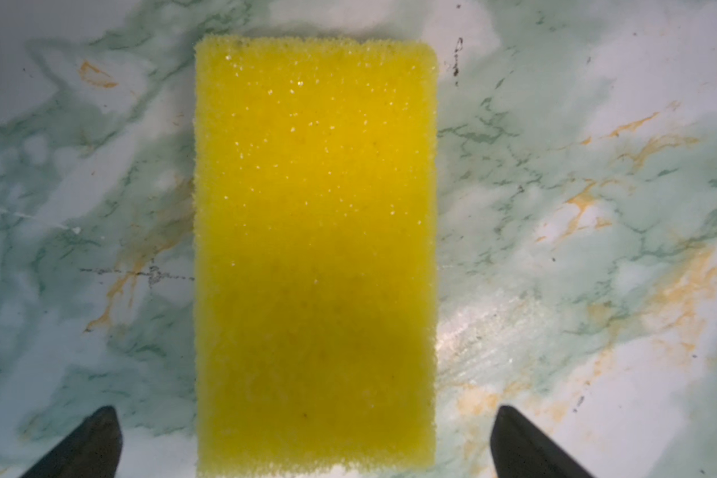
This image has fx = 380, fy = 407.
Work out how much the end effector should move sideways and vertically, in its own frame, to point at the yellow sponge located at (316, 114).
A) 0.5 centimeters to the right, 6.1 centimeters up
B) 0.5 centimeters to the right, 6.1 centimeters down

A) 0.5 centimeters to the right, 6.1 centimeters up

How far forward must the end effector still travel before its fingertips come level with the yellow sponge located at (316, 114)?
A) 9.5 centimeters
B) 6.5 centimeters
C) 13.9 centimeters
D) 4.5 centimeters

D) 4.5 centimeters

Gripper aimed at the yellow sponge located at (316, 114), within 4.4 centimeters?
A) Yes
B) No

B) No

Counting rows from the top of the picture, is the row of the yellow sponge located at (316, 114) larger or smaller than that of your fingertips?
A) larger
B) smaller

B) smaller

